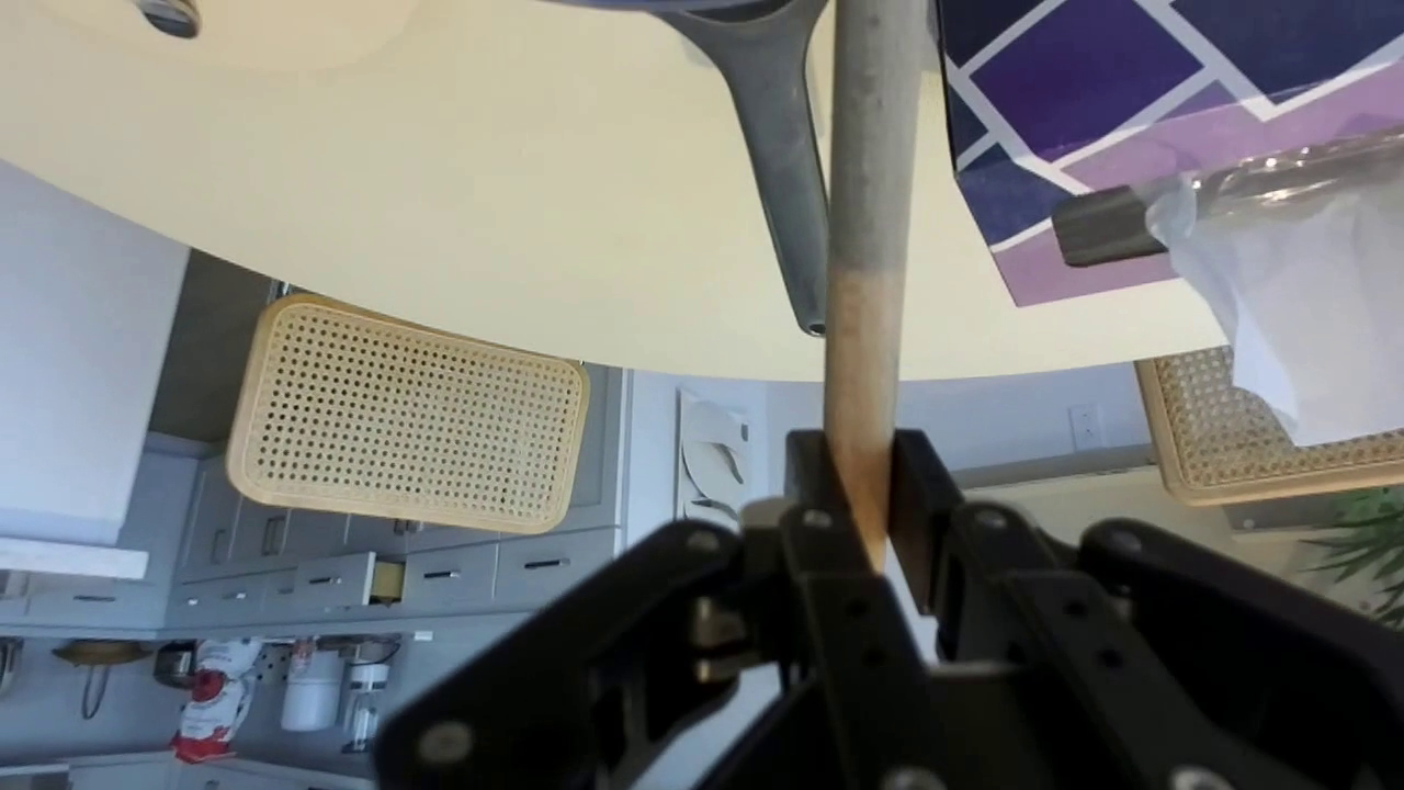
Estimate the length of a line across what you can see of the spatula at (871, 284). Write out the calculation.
Physical span ~ 1.4 cm
Edge pixels: (828, 283), (905, 286)
Span in pixels = sqrt((905 - 828)**2 + (286 - 283)**2) = 77 px
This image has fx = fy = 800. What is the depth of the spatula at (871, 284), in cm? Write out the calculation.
Distance from the camera = focal length * physical span / span in pixels = 800 * 1.4 / 77 = 14.5 cm
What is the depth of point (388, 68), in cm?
40.6
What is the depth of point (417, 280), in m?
0.622
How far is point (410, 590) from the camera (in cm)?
243.2
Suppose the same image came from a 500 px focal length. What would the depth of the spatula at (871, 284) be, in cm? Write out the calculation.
Distance from the camera = focal length * physical span / span in pixels = 500 * 1.4 / 77 = 9.1 cm
